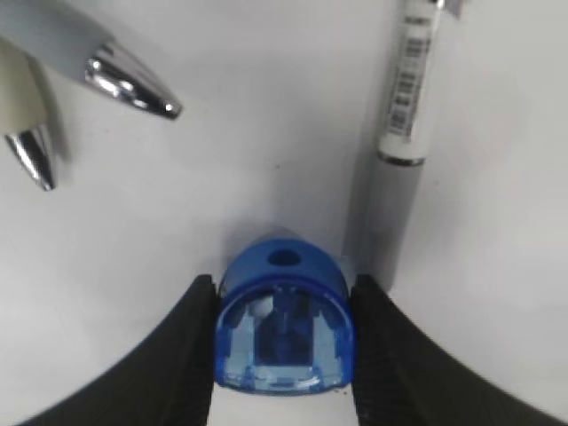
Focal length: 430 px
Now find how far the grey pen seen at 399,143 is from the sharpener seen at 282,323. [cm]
Approximately 5.0 cm.
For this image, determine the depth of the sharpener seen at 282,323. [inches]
4.0 in from the camera.
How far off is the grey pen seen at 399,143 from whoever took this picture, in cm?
The camera is 10.2 cm from the grey pen seen at 399,143.
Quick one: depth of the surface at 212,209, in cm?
Its depth is about 11.9 cm.
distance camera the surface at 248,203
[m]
Estimated at 0.119 m.
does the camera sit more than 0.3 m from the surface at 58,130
no
